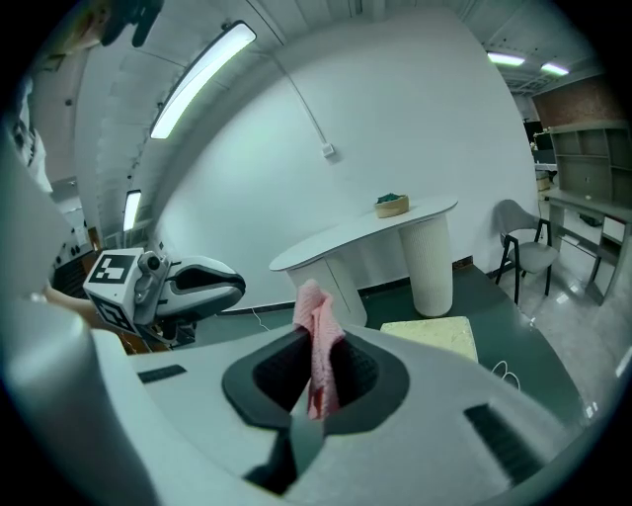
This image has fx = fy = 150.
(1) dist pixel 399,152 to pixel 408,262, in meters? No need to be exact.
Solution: 0.81 m.
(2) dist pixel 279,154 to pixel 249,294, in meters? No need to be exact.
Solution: 1.76 m.
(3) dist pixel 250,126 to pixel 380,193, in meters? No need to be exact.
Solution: 1.33 m.
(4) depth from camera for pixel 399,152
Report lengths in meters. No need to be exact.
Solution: 0.92 m.
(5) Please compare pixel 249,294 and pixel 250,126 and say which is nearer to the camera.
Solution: Pixel 250,126.
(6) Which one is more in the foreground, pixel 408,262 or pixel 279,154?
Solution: Pixel 408,262.
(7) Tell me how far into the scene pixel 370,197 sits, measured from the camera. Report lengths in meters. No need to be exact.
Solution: 1.10 m.
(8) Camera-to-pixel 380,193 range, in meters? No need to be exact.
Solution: 1.07 m.
